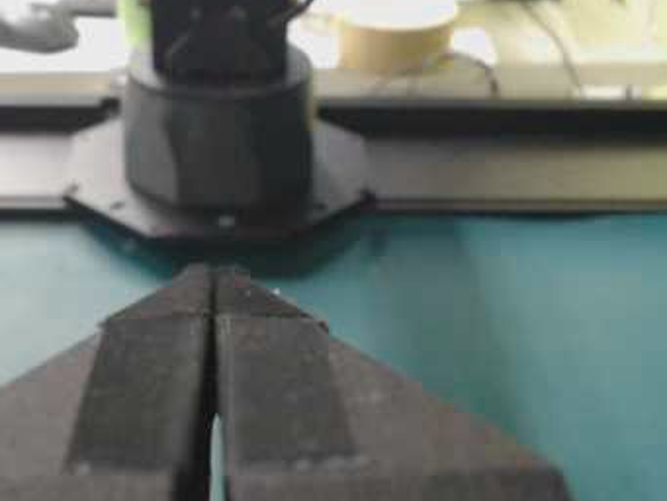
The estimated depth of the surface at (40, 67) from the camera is 91.6 centimeters.
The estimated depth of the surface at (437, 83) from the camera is 89.1 centimeters.
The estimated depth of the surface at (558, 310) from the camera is 57.0 centimeters.
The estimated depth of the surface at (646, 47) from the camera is 99.3 centimeters.
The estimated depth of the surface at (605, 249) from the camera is 62.3 centimeters.
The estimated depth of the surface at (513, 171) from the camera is 70.9 centimeters.
